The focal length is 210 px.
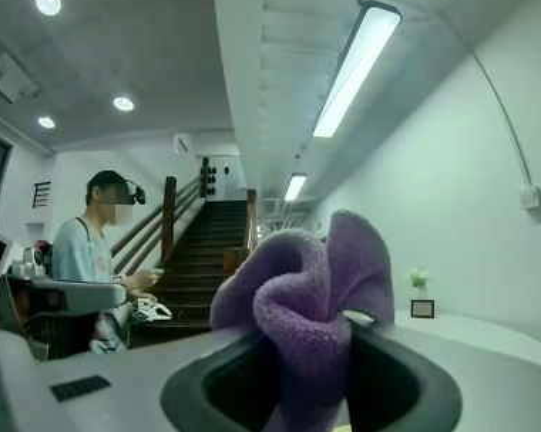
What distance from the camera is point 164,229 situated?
134.75 inches

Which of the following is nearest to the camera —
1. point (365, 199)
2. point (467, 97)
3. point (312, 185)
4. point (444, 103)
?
point (467, 97)

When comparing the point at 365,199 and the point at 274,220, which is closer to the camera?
the point at 365,199

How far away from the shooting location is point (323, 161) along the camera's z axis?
312.3 centimetres

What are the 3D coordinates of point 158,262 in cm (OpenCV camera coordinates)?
(-169.4, 68.7, 312.4)

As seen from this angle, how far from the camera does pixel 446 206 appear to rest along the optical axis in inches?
40.66

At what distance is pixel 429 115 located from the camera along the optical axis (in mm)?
1103

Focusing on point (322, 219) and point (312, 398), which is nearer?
point (312, 398)

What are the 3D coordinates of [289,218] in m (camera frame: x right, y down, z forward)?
(0.490, 0.055, 5.537)

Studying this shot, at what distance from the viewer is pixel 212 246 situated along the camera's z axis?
359.3cm

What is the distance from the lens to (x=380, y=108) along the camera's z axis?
1704mm

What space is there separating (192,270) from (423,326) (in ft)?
9.28

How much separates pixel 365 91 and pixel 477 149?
1.20m

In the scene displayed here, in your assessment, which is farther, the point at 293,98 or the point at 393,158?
the point at 293,98

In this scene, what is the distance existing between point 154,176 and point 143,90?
2.01 metres

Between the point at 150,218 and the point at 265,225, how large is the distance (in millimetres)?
3187

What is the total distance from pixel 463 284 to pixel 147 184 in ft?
11.97

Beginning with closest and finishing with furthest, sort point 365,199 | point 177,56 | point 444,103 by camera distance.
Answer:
point 444,103 < point 365,199 < point 177,56

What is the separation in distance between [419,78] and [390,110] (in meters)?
0.42

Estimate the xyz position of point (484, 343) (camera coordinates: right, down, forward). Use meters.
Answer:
(0.790, 0.506, 0.496)

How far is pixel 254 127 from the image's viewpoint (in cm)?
191.8

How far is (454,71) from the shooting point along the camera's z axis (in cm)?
81.7

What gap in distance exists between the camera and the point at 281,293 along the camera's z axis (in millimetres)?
82
